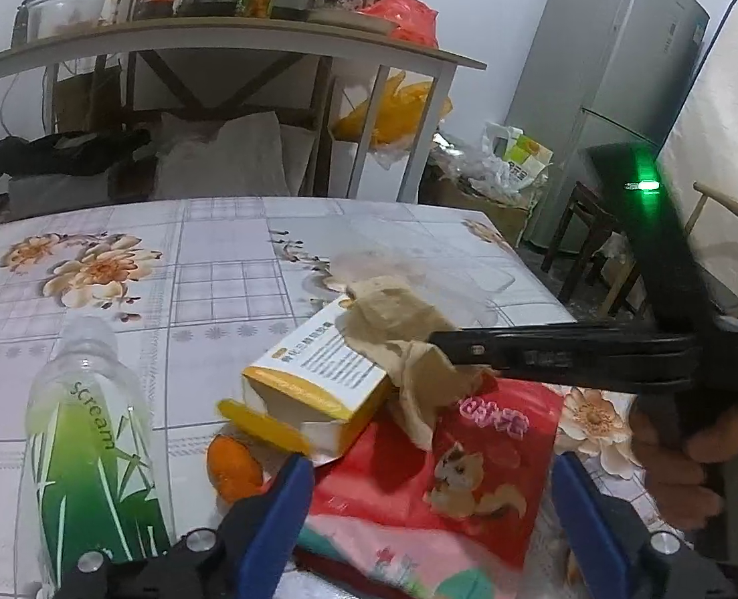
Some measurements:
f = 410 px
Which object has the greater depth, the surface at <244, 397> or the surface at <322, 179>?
The surface at <322, 179>, I'd say.
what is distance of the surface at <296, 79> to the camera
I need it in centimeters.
Maybe 150.3 cm.
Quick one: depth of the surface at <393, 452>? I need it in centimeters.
Around 21.9 cm.
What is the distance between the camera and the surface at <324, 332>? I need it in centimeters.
The camera is 25.7 cm from the surface at <324, 332>.
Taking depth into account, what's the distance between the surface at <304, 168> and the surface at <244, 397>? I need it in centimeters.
That's roughly 123.5 cm.
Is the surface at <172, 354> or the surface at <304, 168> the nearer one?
That's the surface at <172, 354>.
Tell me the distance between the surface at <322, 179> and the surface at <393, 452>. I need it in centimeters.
It's about 149.9 cm.
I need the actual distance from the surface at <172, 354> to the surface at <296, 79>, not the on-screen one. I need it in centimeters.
It comes to 155.9 cm.
